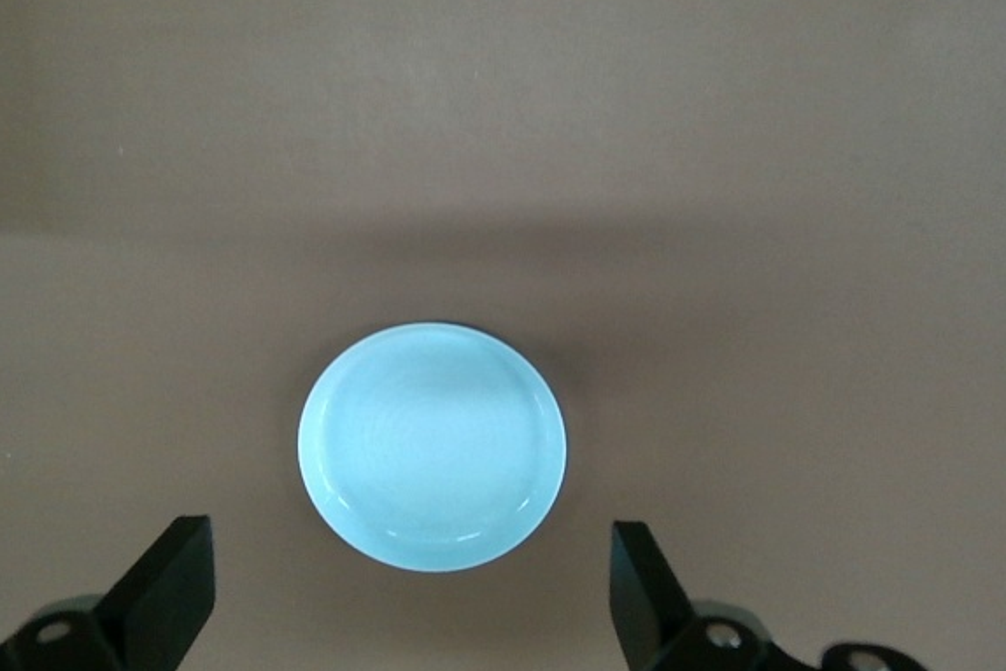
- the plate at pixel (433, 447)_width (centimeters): 18.5
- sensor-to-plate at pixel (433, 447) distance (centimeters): 47.6
